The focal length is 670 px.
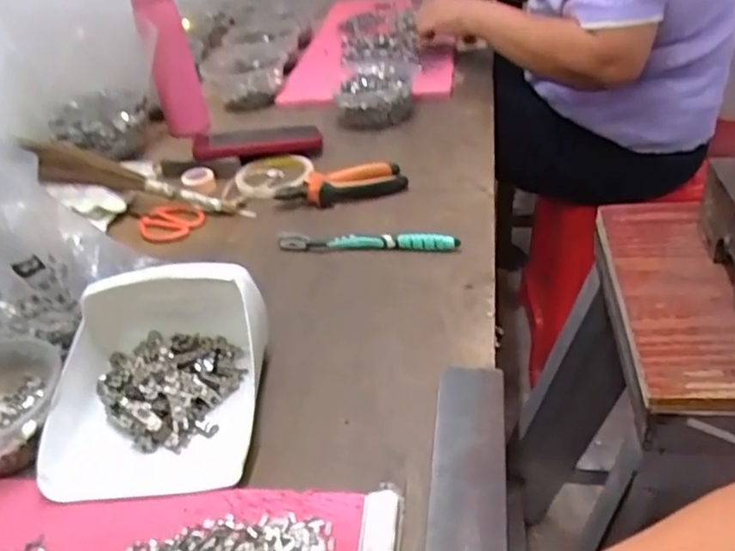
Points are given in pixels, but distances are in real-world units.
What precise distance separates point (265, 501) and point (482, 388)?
177 millimetres

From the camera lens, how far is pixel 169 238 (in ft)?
2.449

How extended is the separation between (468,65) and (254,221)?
1.803ft

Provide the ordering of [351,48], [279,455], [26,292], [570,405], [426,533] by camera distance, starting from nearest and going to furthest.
[426,533], [279,455], [26,292], [570,405], [351,48]

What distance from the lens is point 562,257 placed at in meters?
1.340

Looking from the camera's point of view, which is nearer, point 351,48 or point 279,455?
point 279,455

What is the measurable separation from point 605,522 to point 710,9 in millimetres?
791

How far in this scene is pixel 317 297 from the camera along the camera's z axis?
24.38 inches

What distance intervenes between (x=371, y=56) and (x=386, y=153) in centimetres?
33.5

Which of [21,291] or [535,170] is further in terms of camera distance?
[535,170]

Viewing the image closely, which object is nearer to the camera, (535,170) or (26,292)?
(26,292)

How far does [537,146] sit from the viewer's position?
1.151 meters

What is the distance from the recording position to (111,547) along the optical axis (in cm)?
42.8

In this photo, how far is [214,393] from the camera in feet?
1.712

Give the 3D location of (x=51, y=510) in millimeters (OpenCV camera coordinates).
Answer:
(-214, 159, 456)

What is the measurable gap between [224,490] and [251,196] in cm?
44.3

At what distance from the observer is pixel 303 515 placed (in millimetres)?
428

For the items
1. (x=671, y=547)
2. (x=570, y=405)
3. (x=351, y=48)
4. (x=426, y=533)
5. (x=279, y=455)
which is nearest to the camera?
(x=671, y=547)

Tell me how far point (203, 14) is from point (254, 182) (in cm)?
63.7

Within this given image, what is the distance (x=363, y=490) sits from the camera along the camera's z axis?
45.6 cm

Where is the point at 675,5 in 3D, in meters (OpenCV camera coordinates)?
(0.440, -0.387, 0.965)

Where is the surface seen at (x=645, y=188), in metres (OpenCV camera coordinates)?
(0.490, -0.154, 1.188)

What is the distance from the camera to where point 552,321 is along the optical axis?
1.390 meters
